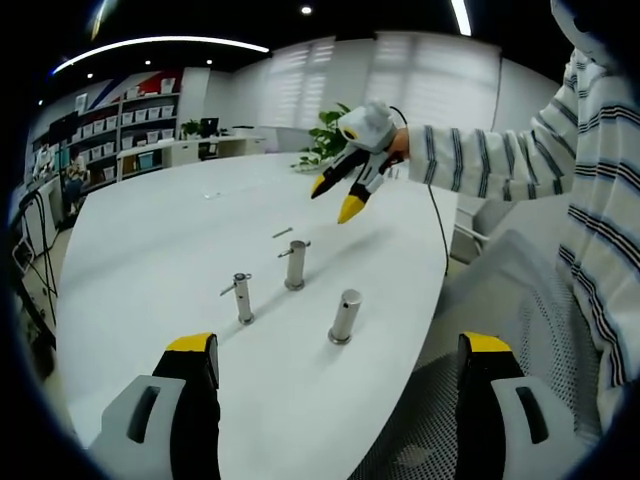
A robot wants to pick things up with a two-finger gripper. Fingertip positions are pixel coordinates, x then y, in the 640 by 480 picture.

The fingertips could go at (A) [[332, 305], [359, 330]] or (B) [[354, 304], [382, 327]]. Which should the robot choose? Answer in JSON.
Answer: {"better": "A", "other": "slips"}

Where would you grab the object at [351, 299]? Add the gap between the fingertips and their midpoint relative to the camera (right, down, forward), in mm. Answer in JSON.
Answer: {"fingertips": [[315, 316], [373, 317]], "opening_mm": 61, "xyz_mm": [12, 73, 202]}

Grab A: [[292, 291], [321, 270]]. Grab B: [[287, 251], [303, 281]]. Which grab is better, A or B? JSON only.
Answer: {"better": "B", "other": "misses"}

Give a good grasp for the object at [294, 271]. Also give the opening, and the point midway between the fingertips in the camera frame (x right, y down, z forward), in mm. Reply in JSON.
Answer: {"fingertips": [[279, 259], [306, 275]], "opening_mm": 44, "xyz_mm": [-51, 28, 259]}

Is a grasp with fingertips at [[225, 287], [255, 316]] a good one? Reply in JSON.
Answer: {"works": true}

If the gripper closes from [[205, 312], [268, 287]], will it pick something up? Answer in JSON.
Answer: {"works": true}

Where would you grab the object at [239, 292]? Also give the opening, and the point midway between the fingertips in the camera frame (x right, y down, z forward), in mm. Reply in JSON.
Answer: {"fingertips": [[212, 312], [263, 290]], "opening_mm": 62, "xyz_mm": [-96, 57, 194]}

